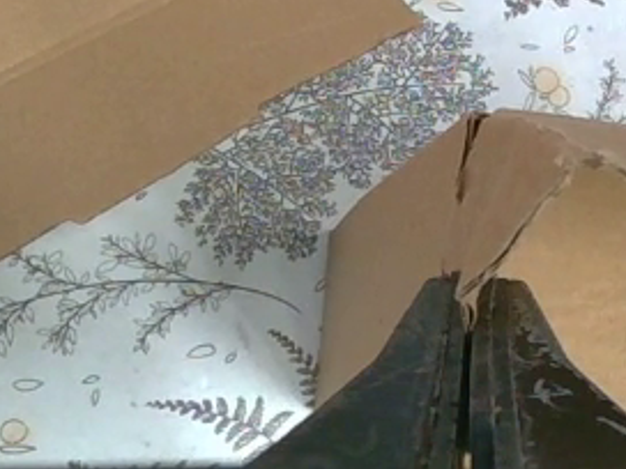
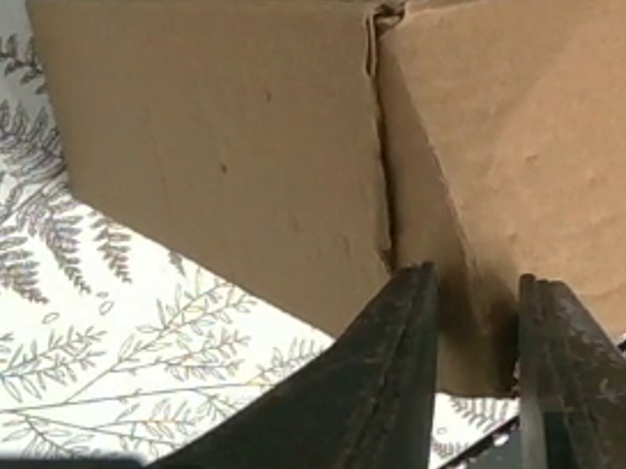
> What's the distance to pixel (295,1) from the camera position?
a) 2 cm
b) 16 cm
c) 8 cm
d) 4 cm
b)
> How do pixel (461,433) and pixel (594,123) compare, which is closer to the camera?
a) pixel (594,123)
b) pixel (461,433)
a)
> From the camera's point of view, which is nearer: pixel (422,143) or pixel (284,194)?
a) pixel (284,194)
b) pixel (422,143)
b)
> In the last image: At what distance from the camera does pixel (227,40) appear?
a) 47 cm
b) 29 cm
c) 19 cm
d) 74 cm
c)
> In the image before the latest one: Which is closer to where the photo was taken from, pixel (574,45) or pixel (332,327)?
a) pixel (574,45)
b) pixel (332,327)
b)
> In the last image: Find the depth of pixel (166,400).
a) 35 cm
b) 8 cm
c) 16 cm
a)
